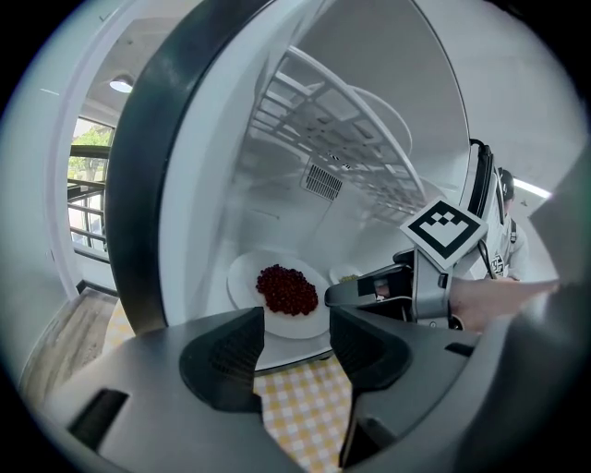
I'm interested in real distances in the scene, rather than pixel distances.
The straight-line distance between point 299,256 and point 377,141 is 26.3 cm.
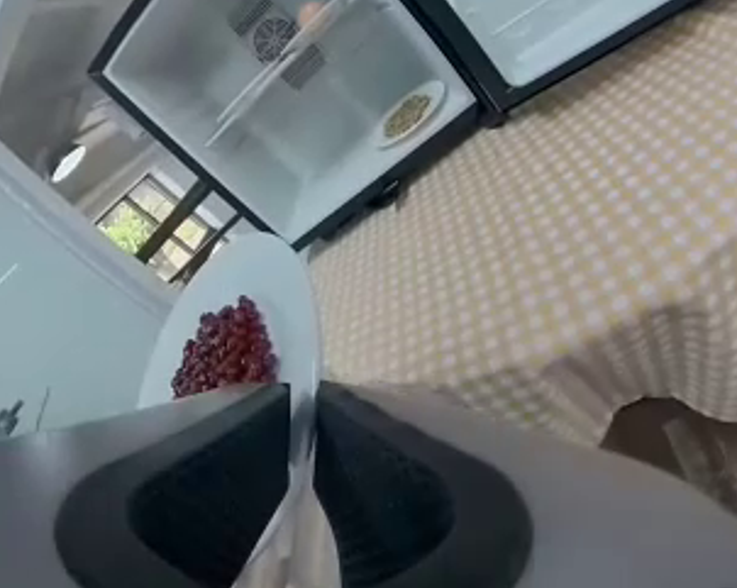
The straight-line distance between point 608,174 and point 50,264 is 179.7 cm.
